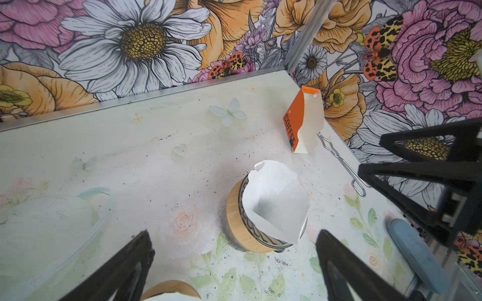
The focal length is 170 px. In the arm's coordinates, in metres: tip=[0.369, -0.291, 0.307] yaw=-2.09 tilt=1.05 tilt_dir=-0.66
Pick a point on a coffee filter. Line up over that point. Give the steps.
Coffee filter: at (274, 203)
Spot straight below the gripper: (197, 254)
Gap right in the image: about 0.115 m
Gap up in the image: about 0.068 m
Image right, in the arm's axes = (cos(yaw), sin(yaw)) = (cos(-2.09), sin(-2.09)) = (-0.496, -0.868)
Image up, in the arm's axes = (-sin(yaw), cos(yaw)) = (0.868, -0.496)
Move = gap right * image right + gap up * image up = 0.115 * (-0.496, -0.868) + 0.068 * (0.868, -0.496) = (0.002, -0.134) m
Goal = tip + move = (0.369, -0.291) + (0.002, -0.134) = (0.371, -0.425) m
Length of the move = sqrt(0.002^2 + (-0.134)^2) = 0.134 m
Already lined up (within 0.02 m)? 0.134 >= 0.02, so no
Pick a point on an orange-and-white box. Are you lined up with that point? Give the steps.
Orange-and-white box: at (307, 122)
Spot straight below the gripper: (197, 254)
Gap right in the image: about 0.257 m
Gap up in the image: about 0.283 m
Image right, in the arm's axes = (cos(yaw), sin(yaw)) = (cos(-2.09), sin(-2.09)) = (-0.496, -0.868)
Image up, in the arm's axes = (-sin(yaw), cos(yaw)) = (0.868, -0.496)
Move = gap right * image right + gap up * image up = 0.257 * (-0.496, -0.868) + 0.283 * (0.868, -0.496) = (0.118, -0.363) m
Goal = tip + move = (0.369, -0.291) + (0.118, -0.363) = (0.487, -0.654) m
Length of the move = sqrt(0.118^2 + (-0.363)^2) = 0.382 m
Lined up (within 0.02 m)? 0.382 >= 0.02, so no
